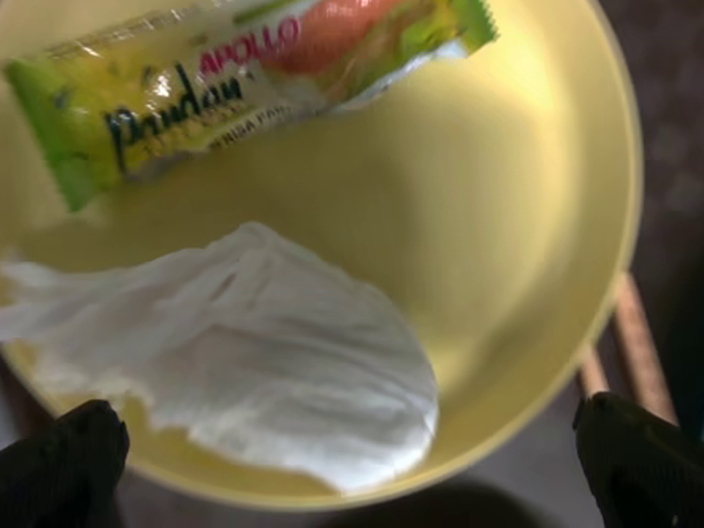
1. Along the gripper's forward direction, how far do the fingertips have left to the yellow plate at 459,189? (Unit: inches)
3.0
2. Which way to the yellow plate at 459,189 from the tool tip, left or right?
right
